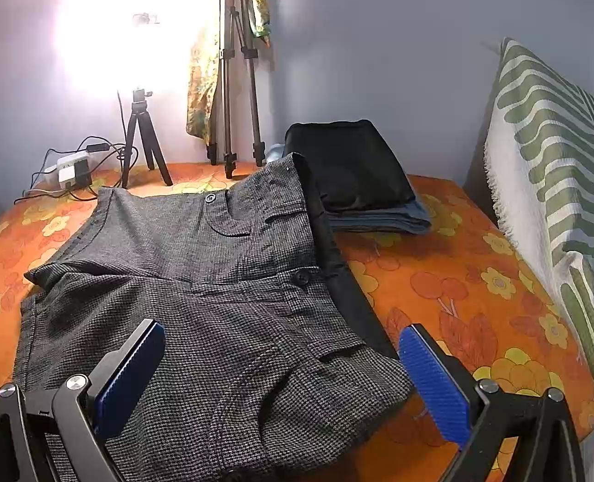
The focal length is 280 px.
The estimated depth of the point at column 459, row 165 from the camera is 629 millimetres.
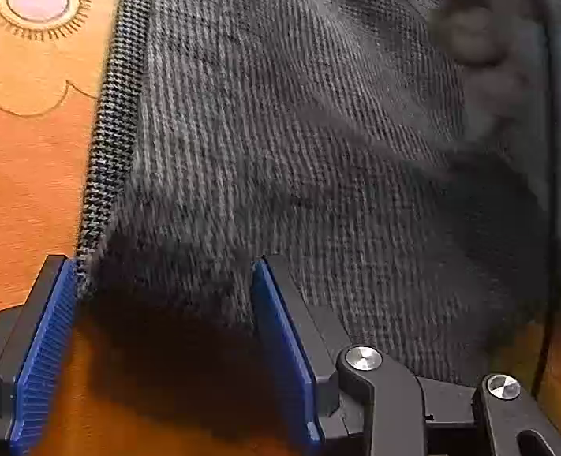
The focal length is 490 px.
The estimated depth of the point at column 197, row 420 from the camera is 137 millimetres.
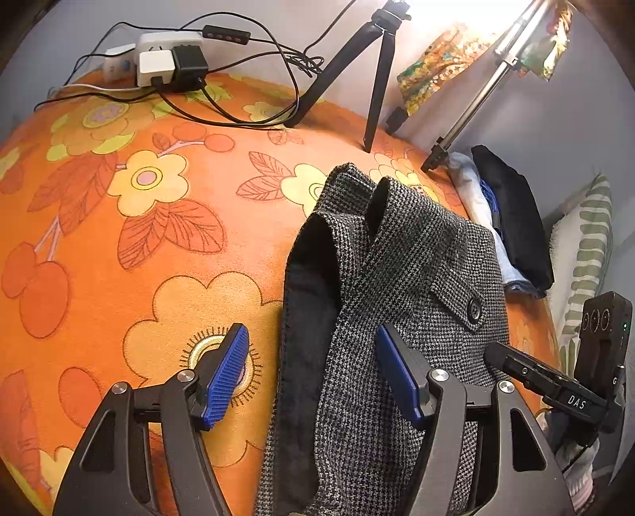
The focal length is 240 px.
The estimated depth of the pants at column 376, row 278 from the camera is 117 millimetres.
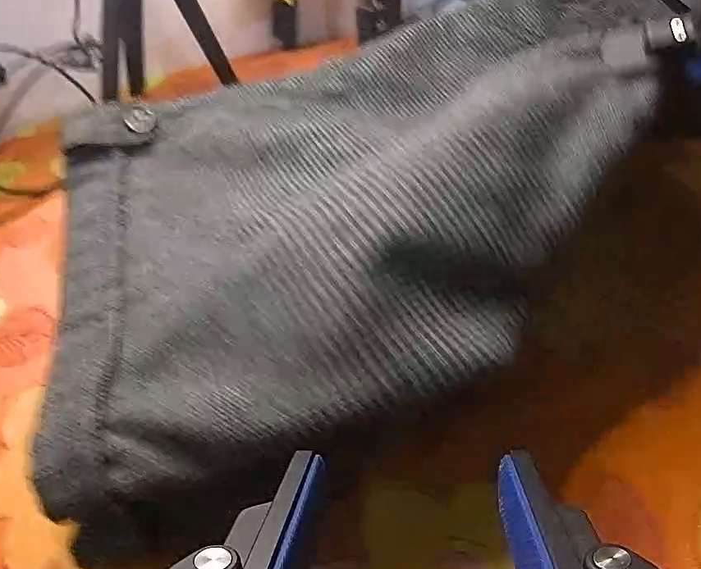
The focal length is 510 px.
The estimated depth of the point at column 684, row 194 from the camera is 268 millimetres.
